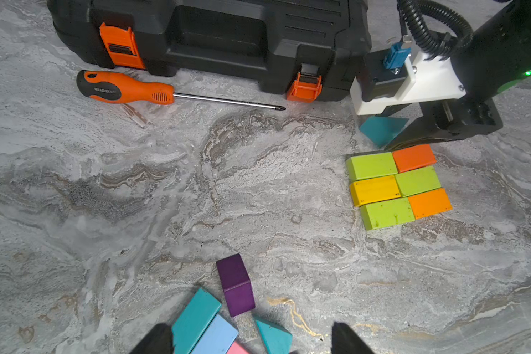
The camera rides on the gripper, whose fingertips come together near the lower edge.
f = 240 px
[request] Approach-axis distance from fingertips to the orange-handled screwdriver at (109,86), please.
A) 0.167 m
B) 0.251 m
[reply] B) 0.251 m
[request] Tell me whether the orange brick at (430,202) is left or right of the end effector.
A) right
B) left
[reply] A) right
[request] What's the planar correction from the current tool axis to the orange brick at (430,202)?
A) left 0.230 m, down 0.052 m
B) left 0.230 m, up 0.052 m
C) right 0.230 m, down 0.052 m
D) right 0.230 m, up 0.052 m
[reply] C) right 0.230 m, down 0.052 m
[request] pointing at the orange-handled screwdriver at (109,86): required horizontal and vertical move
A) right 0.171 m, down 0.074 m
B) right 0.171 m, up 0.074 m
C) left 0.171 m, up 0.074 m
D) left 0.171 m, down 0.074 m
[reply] C) left 0.171 m, up 0.074 m
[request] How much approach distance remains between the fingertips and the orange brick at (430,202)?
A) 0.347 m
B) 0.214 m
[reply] B) 0.214 m
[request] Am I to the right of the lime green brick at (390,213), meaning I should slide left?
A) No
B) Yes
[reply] A) No
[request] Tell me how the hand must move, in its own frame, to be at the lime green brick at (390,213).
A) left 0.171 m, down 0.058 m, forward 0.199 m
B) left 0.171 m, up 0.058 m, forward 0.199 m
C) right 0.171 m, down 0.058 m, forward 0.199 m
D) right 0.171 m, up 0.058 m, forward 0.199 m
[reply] C) right 0.171 m, down 0.058 m, forward 0.199 m
